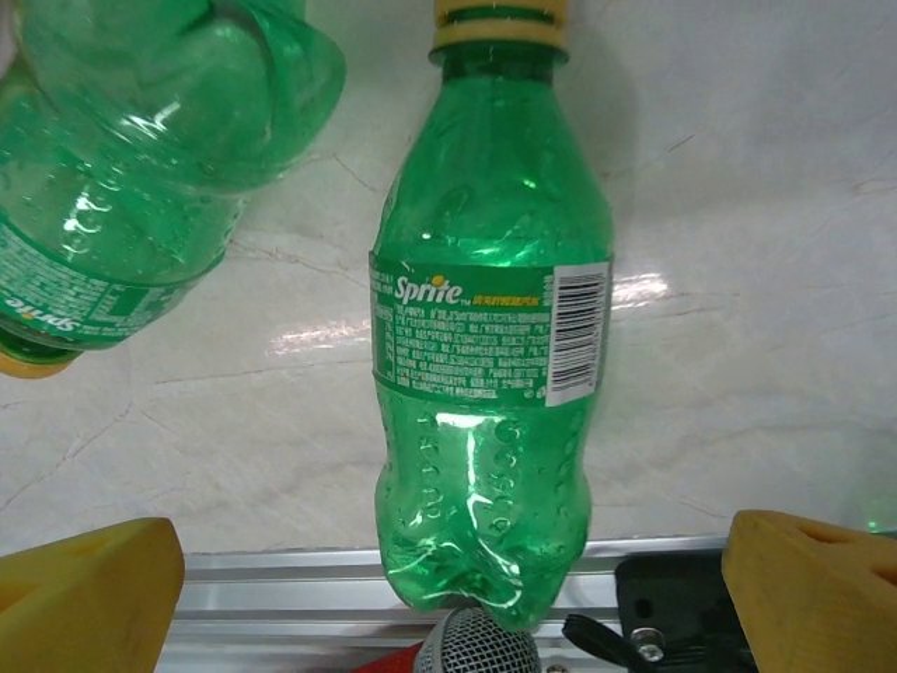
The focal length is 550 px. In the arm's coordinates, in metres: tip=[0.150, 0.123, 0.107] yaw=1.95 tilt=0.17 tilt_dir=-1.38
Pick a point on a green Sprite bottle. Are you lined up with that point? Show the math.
Green Sprite bottle: pixel (484, 365)
Going straight down, the gripper lands at: (474, 431)
Gap right in the picture ~ 0.002 m
Gap up in the picture ~ 0.016 m
Picture right, in the arm's axes = (cos(yaw), sin(yaw)) = (cos(1.95), sin(1.95)) = (-0.370, 0.929)
Picture up, in the arm's axes = (-sin(yaw), cos(yaw)) = (-0.929, -0.370)
Move = gap right * picture right + gap up * picture up = 0.002 * (-0.370, 0.929) + 0.016 * (-0.929, -0.370) = (-0.016, -0.004) m
Target = tip + move = (0.150, 0.123) + (-0.016, -0.004) = (0.134, 0.119) m
Distance to move = sqrt((-0.016)**2 + (-0.004)**2) = 0.016 m
Lined up (within 0.02 m)? 0.016 < 0.02, so yes
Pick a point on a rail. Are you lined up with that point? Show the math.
Rail: pixel (281, 589)
Going straight down, the gripper lands at: (474, 431)
Gap right in the picture ~ -0.100 m
Gap up in the picture ~ -0.145 m
Picture right, in the arm's axes = (cos(yaw), sin(yaw)) = (cos(1.95), sin(1.95)) = (-0.370, 0.929)
Picture up, in the arm's axes = (-sin(yaw), cos(yaw)) = (-0.929, -0.370)
Move = gap right * picture right + gap up * picture up = -0.100 * (-0.370, 0.929) + (-0.145) * (-0.929, -0.370) = (0.172, -0.039) m
Target = tip + move = (0.150, 0.123) + (0.172, -0.039) = (0.322, 0.084) m
Distance to move = sqrt(0.172**2 + (-0.039)**2) = 0.176 m
Lined up (within 0.02 m)? 0.176 >= 0.02, so no
